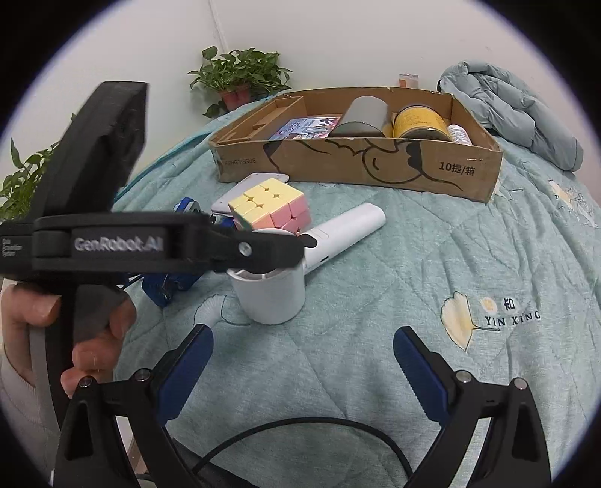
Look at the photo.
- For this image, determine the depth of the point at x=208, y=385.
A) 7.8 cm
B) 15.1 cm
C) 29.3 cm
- B)
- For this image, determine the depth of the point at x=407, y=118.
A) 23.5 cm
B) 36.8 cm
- A)
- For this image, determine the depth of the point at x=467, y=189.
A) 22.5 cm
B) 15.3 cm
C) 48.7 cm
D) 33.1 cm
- A)
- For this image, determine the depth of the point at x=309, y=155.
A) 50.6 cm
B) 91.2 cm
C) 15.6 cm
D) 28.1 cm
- D)
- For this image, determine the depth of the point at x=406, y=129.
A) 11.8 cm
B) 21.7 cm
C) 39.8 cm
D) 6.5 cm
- B)
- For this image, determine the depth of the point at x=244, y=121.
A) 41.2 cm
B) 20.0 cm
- A)
